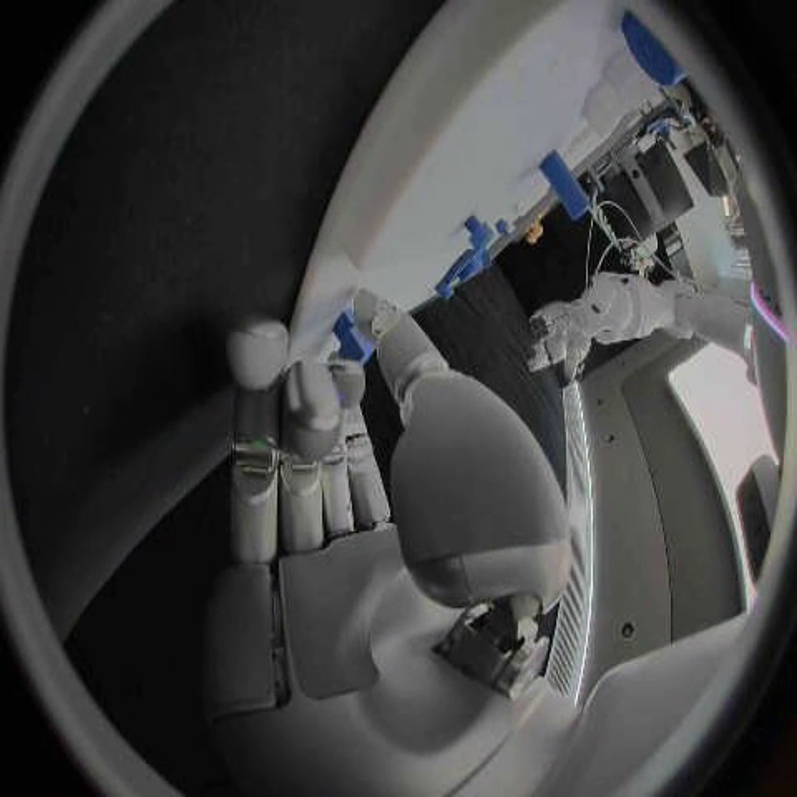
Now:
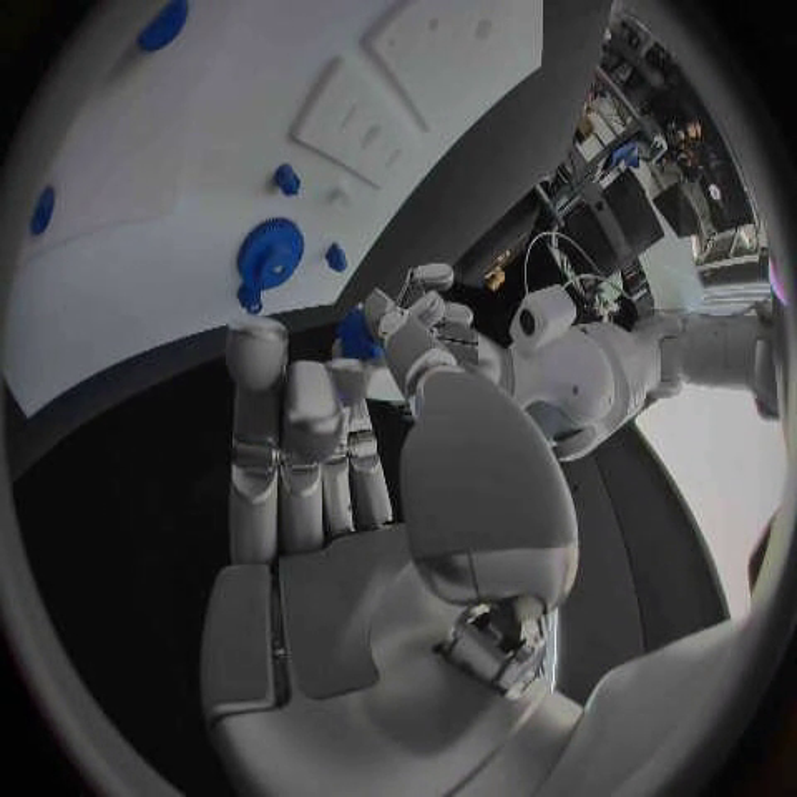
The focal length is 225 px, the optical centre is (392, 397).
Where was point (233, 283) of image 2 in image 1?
[440, 278]
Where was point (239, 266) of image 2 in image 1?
[456, 270]
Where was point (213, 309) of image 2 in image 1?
[422, 295]
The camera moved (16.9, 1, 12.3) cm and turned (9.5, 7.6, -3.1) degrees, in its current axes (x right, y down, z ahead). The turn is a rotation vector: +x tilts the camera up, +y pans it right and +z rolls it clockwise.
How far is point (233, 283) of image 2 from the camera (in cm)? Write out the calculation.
Match in image 1: (440, 278)
Lens distortion: too large to triangulate
Estimated depth: about 15.9 cm
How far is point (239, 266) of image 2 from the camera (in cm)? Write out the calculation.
Match in image 1: (456, 270)
Lens distortion: too large to triangulate
Estimated depth: about 14.4 cm
